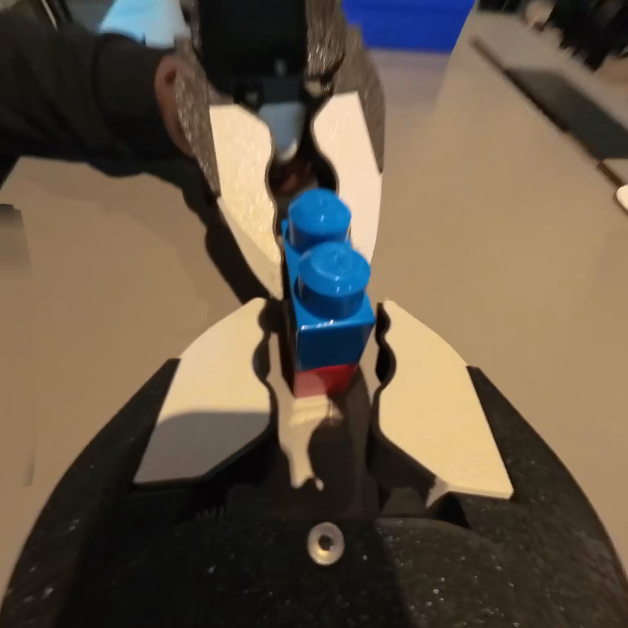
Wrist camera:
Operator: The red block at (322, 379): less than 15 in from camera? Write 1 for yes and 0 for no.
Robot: 1
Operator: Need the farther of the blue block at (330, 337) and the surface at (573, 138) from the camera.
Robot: The surface at (573, 138), it's more distant.
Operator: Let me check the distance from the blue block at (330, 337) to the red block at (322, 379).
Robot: About 1.7 in apart.
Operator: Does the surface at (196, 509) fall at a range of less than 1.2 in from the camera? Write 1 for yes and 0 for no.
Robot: 0
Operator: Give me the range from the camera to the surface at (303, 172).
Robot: 8.1 in or so.
